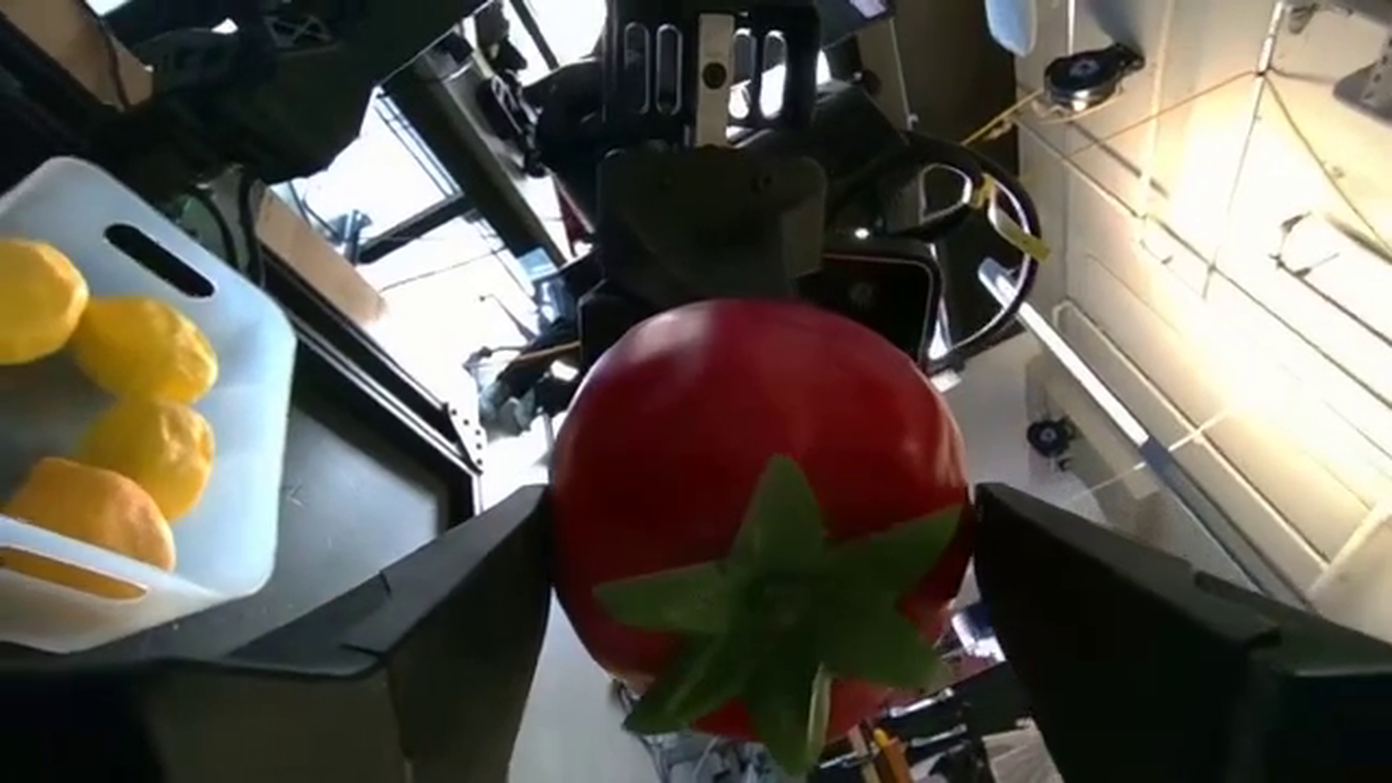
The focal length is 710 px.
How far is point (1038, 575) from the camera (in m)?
0.086
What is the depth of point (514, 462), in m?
3.027
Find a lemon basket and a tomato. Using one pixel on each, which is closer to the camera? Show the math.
Lemon basket: at (70, 209), depth ≈ 34.2 cm
Tomato: at (742, 381), depth ≈ 9.2 cm
Comparison: 9.2 < 34.2
Closer: tomato
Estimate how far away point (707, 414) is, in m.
0.091
